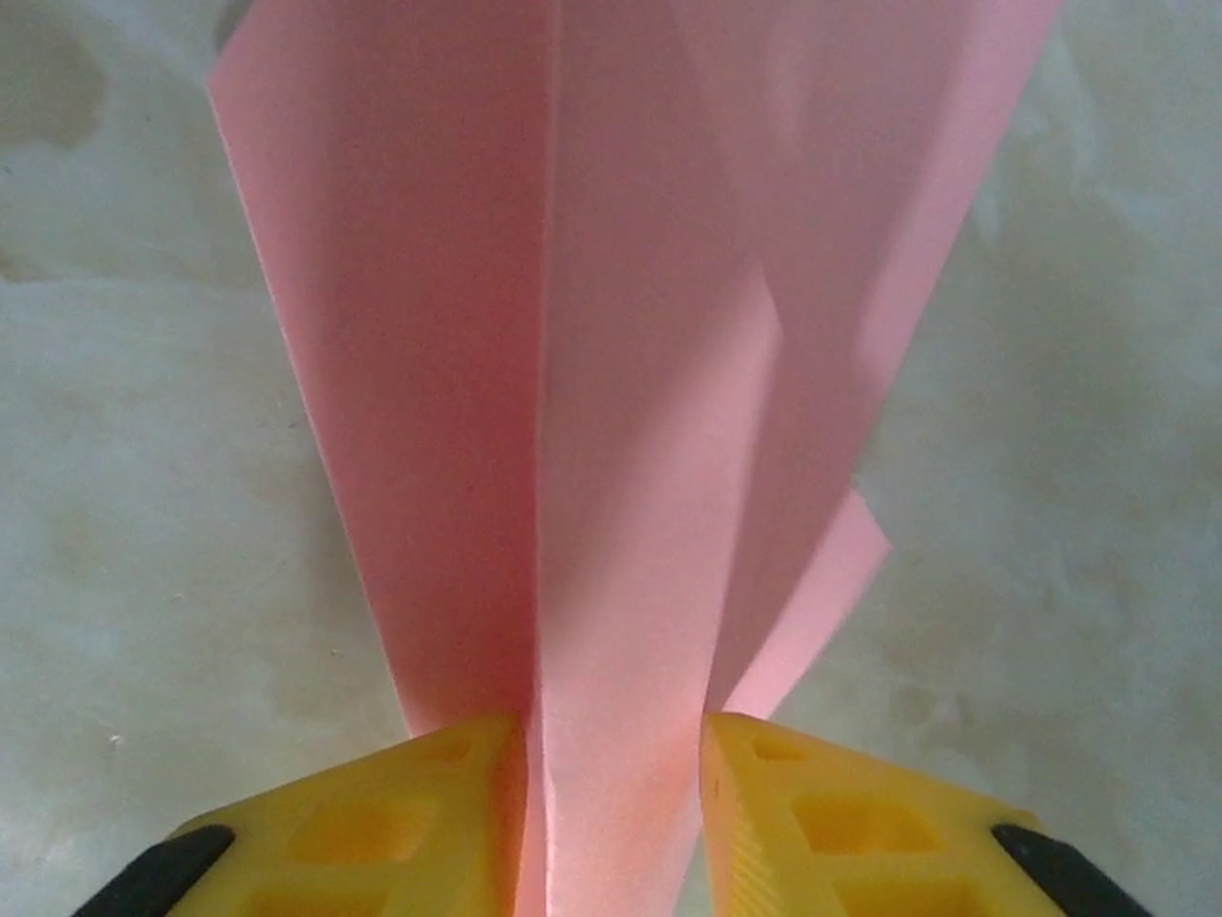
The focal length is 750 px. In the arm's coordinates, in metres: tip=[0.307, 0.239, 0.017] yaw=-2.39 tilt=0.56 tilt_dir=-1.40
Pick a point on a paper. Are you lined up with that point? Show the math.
Paper: pixel (611, 383)
Where the gripper would land: (598, 732)
Gap right in the image ~ 0.002 m
Gap up in the image ~ 0.046 m
Image right, in the arm's axes = (cos(yaw), sin(yaw)) = (cos(-2.39), sin(-2.39)) = (-0.731, -0.683)
Image up, in the arm's axes = (-sin(yaw), cos(yaw)) = (0.683, -0.731)
Move = gap right * image right + gap up * image up = 0.002 * (-0.731, -0.683) + 0.046 * (0.683, -0.731) = (0.030, -0.035) m
New position = tip + move = (0.307, 0.239) + (0.030, -0.035) = (0.337, 0.204) m
Distance to move = sqrt(0.030**2 + (-0.035)**2) = 0.046 m
Lined up (within 0.02 m)? 0.046 >= 0.02, so no
